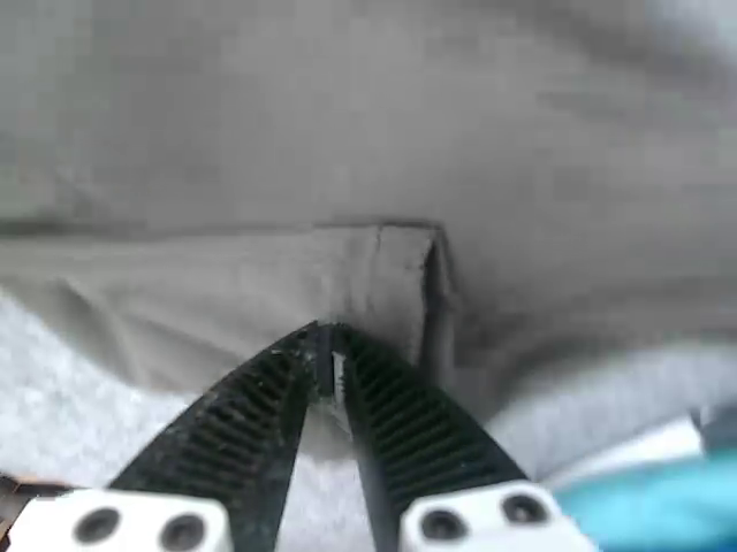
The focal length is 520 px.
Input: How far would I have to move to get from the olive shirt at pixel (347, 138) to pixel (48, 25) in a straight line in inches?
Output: approx. 2.8 in
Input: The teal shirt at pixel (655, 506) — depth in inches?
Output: approx. 5.8 in
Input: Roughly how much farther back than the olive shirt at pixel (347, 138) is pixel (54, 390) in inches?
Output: approx. 2.9 in
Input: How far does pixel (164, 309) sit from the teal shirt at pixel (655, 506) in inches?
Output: approx. 6.0 in
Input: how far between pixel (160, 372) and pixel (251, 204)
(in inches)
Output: approx. 3.0 in
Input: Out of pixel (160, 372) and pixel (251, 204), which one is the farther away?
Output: pixel (160, 372)
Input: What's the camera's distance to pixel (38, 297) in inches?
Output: approx. 6.5 in
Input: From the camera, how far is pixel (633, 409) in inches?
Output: approx. 6.3 in
